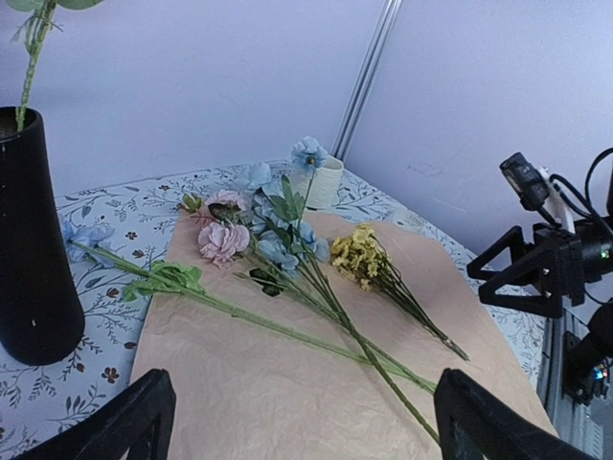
Splitting the photo into two halves along a vertical line through the gripper, is the black vase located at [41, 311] missing from the left or right part?
=> Right
Which direction, as seen by the camera, would carry the black vase toward the pale blue bloom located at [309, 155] rather than away from it: right or left?
=> Right
In the OpenGL convention, where the camera looks down the negative z axis, which object has a z value nearer to zero, the black vase or the pale blue bloom?
=> The black vase
Would a student be correct in claiming the camera is closer to the pale blue bloom than to the black vase?
=> No
